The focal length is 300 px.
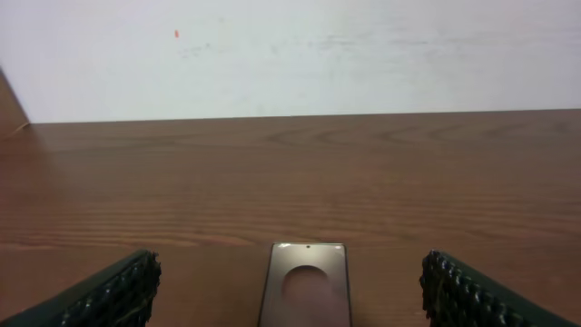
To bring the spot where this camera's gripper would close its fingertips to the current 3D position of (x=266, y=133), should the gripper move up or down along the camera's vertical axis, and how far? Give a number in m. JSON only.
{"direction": "up", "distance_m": 0.092}

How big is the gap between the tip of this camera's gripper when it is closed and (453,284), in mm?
48

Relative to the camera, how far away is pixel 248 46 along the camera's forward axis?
1.753ft

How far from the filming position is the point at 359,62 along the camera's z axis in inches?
21.57

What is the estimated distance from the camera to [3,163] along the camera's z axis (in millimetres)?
484

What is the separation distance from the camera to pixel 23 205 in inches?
15.25

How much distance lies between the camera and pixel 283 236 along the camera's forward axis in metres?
0.33

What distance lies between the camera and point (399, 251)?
0.31 m

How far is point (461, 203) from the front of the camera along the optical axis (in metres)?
0.37

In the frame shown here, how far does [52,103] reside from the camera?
59.5 centimetres

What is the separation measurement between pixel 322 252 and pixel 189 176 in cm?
23.7

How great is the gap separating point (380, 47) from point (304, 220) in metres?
0.36

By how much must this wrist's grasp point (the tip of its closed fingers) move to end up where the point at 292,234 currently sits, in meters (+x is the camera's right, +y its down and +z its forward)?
(0.002, 0.046, 0.237)

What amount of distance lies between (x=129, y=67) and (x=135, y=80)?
0.03 metres

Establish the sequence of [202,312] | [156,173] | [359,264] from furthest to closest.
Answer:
[156,173], [359,264], [202,312]

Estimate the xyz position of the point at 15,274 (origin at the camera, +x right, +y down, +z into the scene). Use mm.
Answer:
(-278, 111, 294)

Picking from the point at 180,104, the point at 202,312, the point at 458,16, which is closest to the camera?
the point at 202,312

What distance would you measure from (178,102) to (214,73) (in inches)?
3.92

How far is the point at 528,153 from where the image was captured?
0.46 metres

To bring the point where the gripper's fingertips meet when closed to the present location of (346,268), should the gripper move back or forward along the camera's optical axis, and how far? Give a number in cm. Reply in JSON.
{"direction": "forward", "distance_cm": 19.5}

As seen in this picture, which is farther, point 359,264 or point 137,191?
point 137,191

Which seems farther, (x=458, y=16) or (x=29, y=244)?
(x=458, y=16)

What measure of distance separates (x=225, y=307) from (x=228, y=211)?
0.13 metres

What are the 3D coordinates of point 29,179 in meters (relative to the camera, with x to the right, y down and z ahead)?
(-0.397, 0.023, 0.440)

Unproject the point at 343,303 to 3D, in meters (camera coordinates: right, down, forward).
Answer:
(0.045, 0.123, 0.258)

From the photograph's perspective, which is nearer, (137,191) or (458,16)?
(137,191)

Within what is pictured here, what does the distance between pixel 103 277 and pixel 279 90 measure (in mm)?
530
